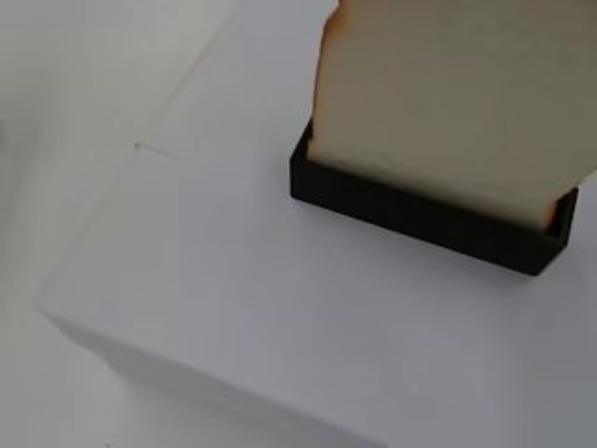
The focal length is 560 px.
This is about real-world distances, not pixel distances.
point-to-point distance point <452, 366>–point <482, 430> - 1.0 inches
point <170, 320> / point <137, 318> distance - 0.6 inches
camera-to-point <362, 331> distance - 9.1 inches
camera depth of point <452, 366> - 8.8 inches
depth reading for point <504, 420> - 8.5 inches
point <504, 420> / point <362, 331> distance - 2.4 inches
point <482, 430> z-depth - 8.4 inches
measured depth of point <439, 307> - 9.3 inches
